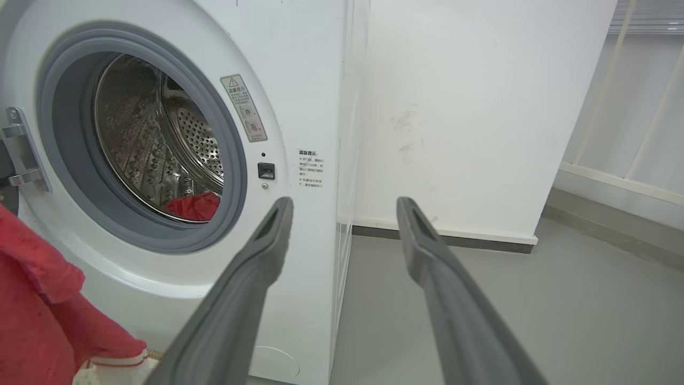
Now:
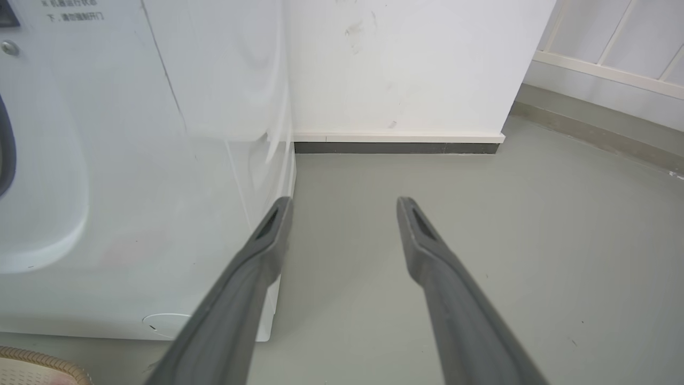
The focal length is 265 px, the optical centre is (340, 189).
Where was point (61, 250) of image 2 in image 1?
hidden
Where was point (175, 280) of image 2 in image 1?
[286, 318]
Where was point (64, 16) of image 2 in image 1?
[306, 184]
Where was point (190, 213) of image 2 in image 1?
[318, 273]
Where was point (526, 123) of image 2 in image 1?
[560, 227]
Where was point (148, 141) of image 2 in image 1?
[315, 234]
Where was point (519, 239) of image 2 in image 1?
[550, 335]
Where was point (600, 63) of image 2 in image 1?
[630, 177]
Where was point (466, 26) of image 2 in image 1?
[496, 151]
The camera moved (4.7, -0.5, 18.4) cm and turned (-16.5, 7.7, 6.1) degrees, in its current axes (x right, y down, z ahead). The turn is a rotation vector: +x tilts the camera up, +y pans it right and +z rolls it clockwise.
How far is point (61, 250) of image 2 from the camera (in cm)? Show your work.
In image 1: hidden, so can't triangulate
Depth ≈ 25.4 cm
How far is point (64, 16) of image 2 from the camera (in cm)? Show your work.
In image 1: (306, 184)
Lens distortion: too large to triangulate
Depth ≈ 12.4 cm
